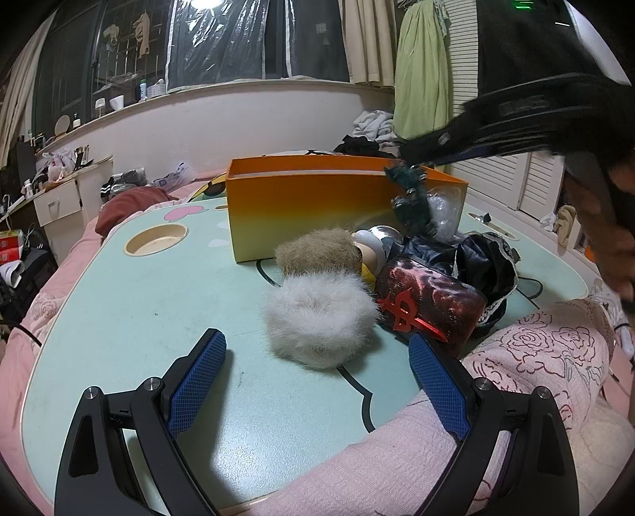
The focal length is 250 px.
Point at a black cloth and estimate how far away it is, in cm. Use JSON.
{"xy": [483, 261], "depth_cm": 10.0}
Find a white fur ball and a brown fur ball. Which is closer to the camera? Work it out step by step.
White fur ball: at (321, 322), depth ≈ 10.2 cm
Brown fur ball: at (317, 252), depth ≈ 13.0 cm
Compare the depths: 10.2 < 13.0
Answer: white fur ball
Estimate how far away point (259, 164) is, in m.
0.267
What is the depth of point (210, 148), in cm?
118.6
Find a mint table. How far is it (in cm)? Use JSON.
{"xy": [158, 298], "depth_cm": 14.7}
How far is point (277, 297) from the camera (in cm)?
11.4
